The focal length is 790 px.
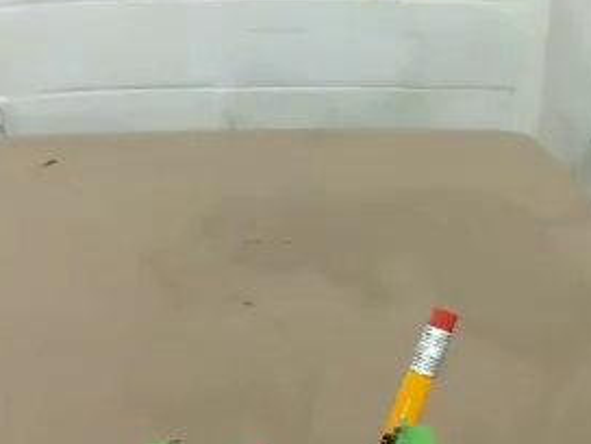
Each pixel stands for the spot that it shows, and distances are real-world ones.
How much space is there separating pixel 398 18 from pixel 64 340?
124.9 cm

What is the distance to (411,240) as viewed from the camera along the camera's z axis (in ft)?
1.773

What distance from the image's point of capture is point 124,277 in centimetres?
48.2

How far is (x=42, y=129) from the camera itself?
1.592m

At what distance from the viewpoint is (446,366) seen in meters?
0.416

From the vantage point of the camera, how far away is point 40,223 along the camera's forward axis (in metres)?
0.543

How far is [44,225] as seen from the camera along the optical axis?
1.770 ft

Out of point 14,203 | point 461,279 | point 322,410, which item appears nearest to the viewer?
point 322,410

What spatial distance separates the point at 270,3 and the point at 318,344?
46.78 inches

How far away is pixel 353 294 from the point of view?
475mm

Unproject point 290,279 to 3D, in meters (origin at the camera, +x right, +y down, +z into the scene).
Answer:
(-0.003, 0.036, 0.489)

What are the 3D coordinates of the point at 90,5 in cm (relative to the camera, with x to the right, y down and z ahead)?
(-40.2, -43.2, 148.6)

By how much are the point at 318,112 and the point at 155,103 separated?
335mm

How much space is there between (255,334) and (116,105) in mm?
1230

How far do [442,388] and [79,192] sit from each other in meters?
0.325

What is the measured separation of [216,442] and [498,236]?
0.279 metres

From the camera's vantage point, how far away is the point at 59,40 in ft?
4.969

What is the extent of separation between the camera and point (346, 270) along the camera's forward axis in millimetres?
499

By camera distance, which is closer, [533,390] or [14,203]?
[533,390]

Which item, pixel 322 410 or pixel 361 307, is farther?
pixel 361 307

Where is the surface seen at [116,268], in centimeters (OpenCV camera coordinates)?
(-11.4, 2.9, 49.2)

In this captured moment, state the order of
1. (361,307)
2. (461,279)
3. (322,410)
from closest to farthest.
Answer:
1. (322,410)
2. (361,307)
3. (461,279)

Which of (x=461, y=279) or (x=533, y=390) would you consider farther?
(x=461, y=279)
